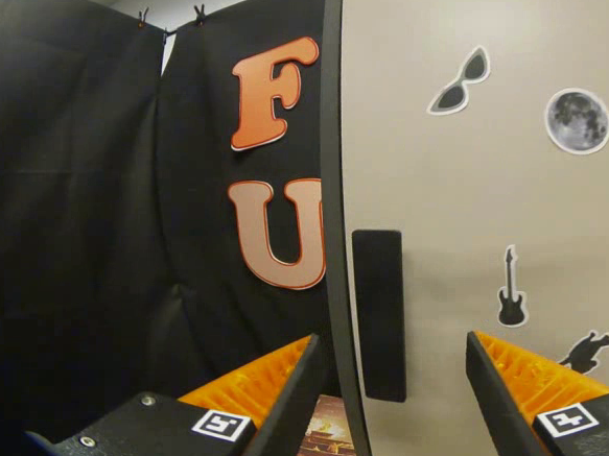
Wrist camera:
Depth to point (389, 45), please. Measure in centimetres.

approximately 21.0cm

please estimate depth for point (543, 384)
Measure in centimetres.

approximately 8.3cm

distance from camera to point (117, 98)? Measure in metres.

approximately 0.858m

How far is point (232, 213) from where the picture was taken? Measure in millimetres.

approximately 870mm

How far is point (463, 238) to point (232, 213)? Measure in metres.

approximately 0.733m

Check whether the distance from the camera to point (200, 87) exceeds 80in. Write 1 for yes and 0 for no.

0

